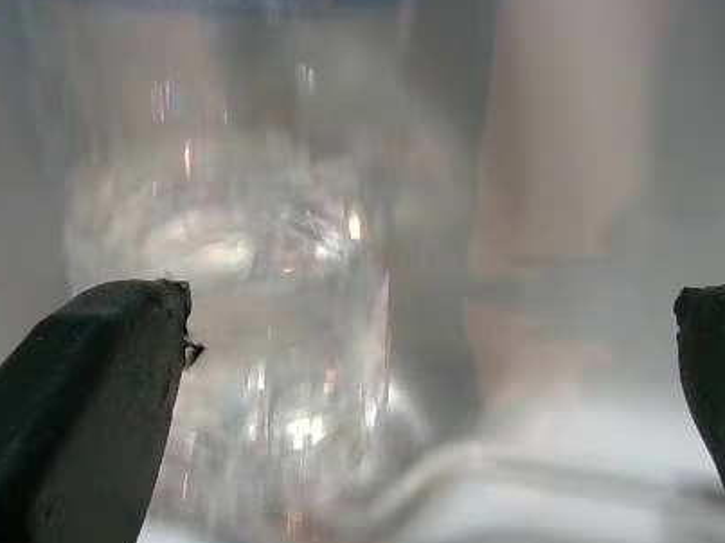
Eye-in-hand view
How far is the surface at (589, 56) from me, looking through this camera? Roughly is fine. Tell me briefly. -> The distance from the camera to the surface at (589, 56) is 129 millimeters.
How far is the surface at (715, 356) from me, looking through this camera? Roughly is fine. Tell me briefly. -> The distance from the camera to the surface at (715, 356) is 90 millimeters.
How far is the surface at (709, 308) from me, looking through this camera? Roughly is fine. Tell me briefly. -> The distance from the camera to the surface at (709, 308) is 92 millimeters.
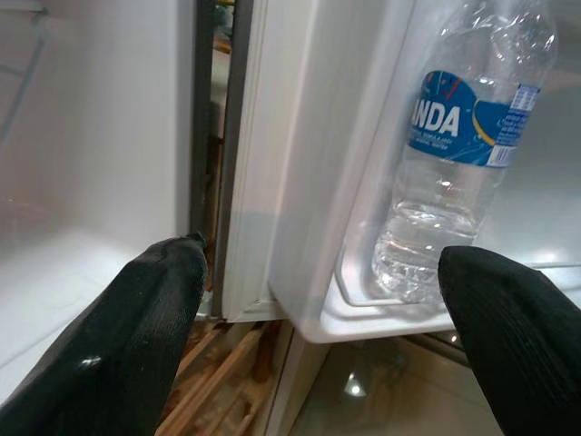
How far is the bottle at (453, 154) from me, looking through this camera? Roughly is fine. Tell me briefly. -> The distance from the camera to the bottle at (453, 154) is 204 millimeters.
How far is the surface at (240, 220) from me, looking through this camera? Roughly is fine. Tell me briefly. -> The distance from the camera to the surface at (240, 220) is 252 millimeters.
How far is the surface at (24, 143) from me, looking through this camera? Roughly is fine. Tell me briefly. -> The distance from the camera to the surface at (24, 143) is 297 millimeters.
